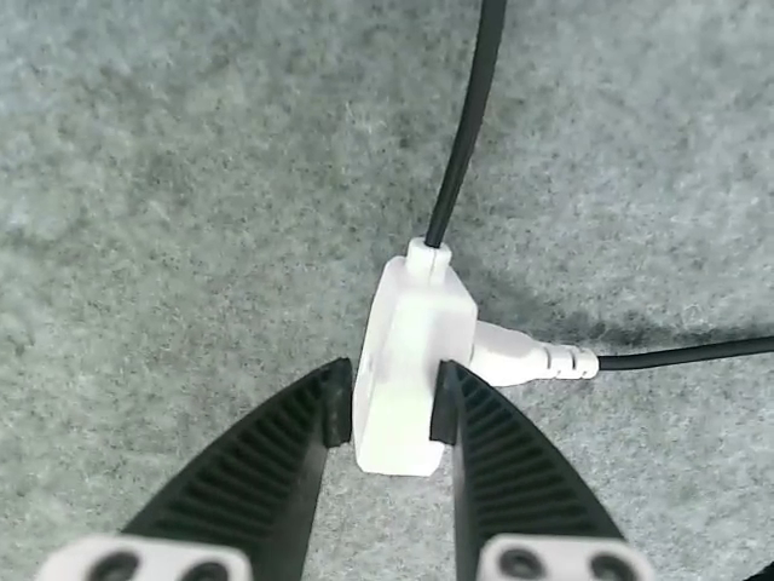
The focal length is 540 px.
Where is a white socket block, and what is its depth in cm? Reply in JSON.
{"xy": [423, 317], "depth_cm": 12.7}
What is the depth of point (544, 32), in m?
0.122
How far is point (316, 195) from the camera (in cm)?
13.9
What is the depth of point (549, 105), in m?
0.128
